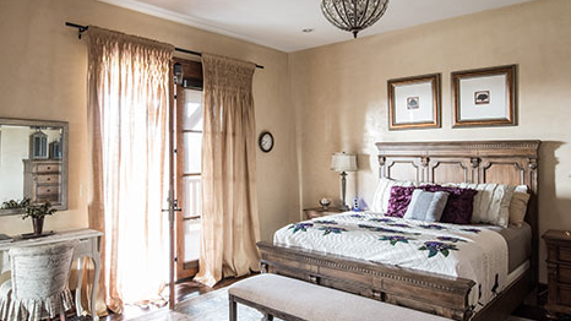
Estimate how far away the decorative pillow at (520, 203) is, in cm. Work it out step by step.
Endpoints: (523, 185), (514, 225)
Physical size ~ 38.4 cm
Size in pixels = sqrt((523 - 514)**2 + (225 - 185)**2) = 41 px
Focal length ~ 430 px
Distance = focal length * physical size / size in pixels = 430 * 38.4 / 41 = 402.7 cm
